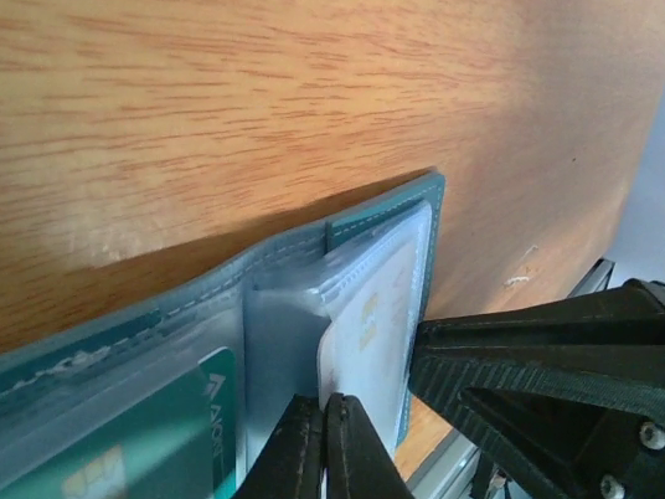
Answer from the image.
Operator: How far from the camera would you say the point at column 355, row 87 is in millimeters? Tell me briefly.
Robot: 102 mm, roughly.
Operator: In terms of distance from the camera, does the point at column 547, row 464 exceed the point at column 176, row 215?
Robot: Yes
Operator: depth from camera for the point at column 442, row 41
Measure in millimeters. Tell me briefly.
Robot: It's about 125 mm away.
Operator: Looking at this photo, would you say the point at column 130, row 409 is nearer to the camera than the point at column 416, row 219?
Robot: Yes
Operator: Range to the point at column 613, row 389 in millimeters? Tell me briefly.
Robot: It's 126 mm away.
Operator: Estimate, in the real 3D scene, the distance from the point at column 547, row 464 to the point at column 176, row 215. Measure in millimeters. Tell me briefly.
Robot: About 134 mm, straight-line.
